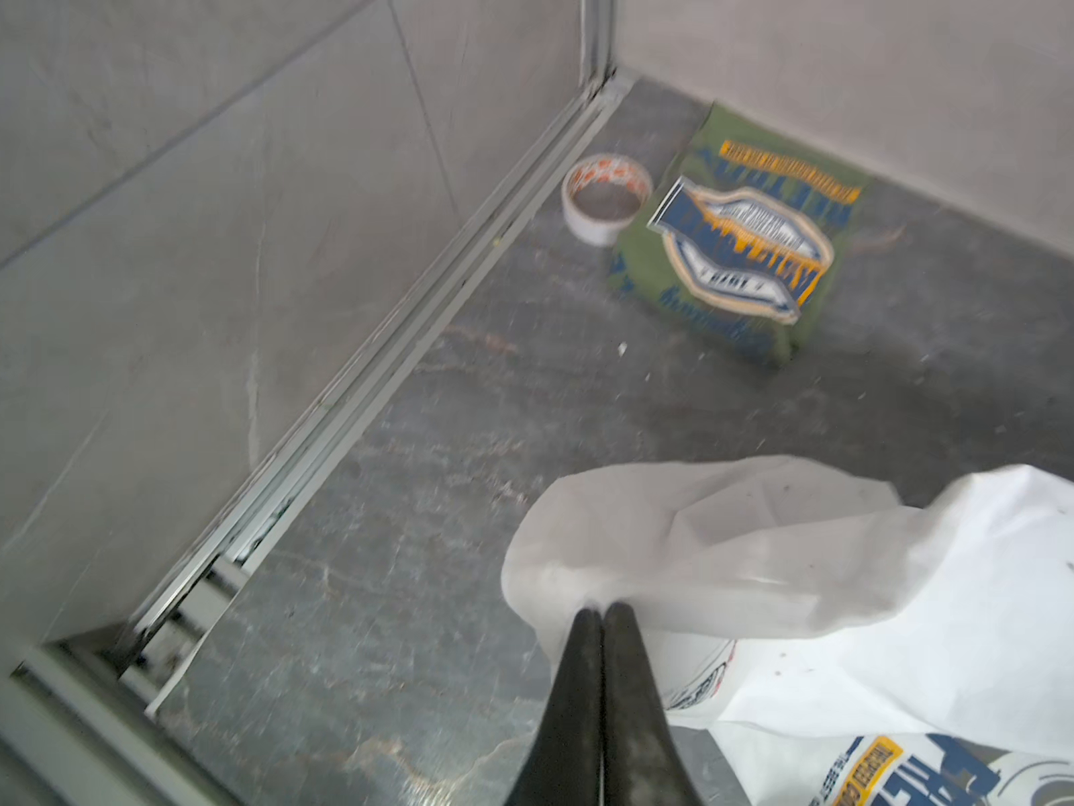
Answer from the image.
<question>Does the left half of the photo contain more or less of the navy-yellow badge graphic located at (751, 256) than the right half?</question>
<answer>less</answer>
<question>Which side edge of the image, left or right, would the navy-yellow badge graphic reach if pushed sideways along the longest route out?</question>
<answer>left</answer>
